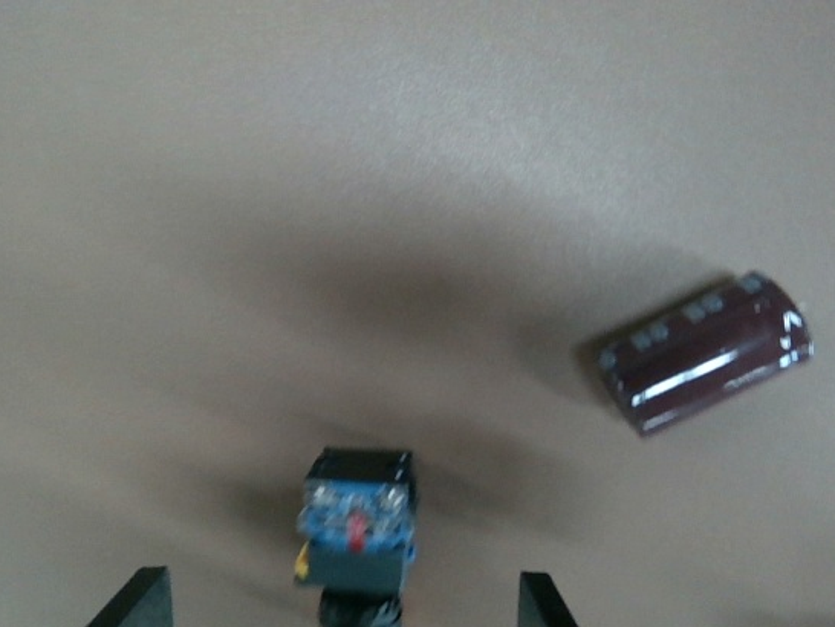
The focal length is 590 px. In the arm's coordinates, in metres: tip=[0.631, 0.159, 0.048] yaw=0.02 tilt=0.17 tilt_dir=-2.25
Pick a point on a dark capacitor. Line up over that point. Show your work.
Dark capacitor: at (704, 352)
Going straight down, the gripper lands at: (362, 540)
Offset right in the image ≈ 0.097 m
Offset up in the image ≈ 0.061 m
Image right, in the arm's axes = (cos(yaw), sin(yaw)) = (cos(0.02), sin(0.02)) = (1.000, 0.020)
Image up, in the arm's axes = (-sin(yaw), cos(yaw)) = (-0.020, 1.000)
Move = offset right × image right + offset up × image up = 0.097 × (1.000, 0.020) + 0.061 × (-0.020, 1.000) = (0.096, 0.063) m
New position = tip + move = (0.631, 0.159) + (0.096, 0.063) = (0.727, 0.222) m
Length of the move = √(0.096² + 0.063²) = 0.115 m
Lined up already (within 0.02 m)? 0.115 ≥ 0.02, so no
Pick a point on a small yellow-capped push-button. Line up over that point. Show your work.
Small yellow-capped push-button: at (358, 578)
Going straight down, the gripper lands at: (362, 540)
Offset right in the image ≈ -0.002 m
Offset up in the image ≈ -0.014 m
Image right, in the arm's axes = (cos(yaw), sin(yaw)) = (cos(0.02), sin(0.02)) = (1.000, 0.020)
Image up, in the arm's axes = (-sin(yaw), cos(yaw)) = (-0.020, 1.000)
Move = offset right × image right + offset up × image up = -0.002 × (1.000, 0.020) + (-0.014) × (-0.020, 1.000) = (-0.002, -0.014) m
New position = tip + move = (0.631, 0.159) + (-0.002, -0.014) = (0.629, 0.145) m
Length of the move = √((-0.002)² + (-0.014)²) = 0.014 m
Lined up already (within 0.02 m)? 0.014 < 0.02, so yes
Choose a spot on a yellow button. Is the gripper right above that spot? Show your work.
Yellow button: at (358, 624)
Going straight down, the gripper lands at: (362, 540)
Offset right in the image ≈ -0.003 m
Offset up in the image ≈ -0.031 m
Image right, in the arm's axes = (cos(yaw), sin(yaw)) = (cos(0.02), sin(0.02)) = (1.000, 0.020)
Image up, in the arm's axes = (-sin(yaw), cos(yaw)) = (-0.020, 1.000)
Move = offset right × image right + offset up × image up = -0.003 × (1.000, 0.020) + (-0.031) × (-0.020, 1.000) = (-0.002, -0.031) m
New position = tip + move = (0.631, 0.159) + (-0.002, -0.031) = (0.629, 0.128) m
Length of the move = √((-0.002)² + (-0.031)²) = 0.031 m
Lined up (within 0.02 m)? 0.031 ≥ 0.02, so no
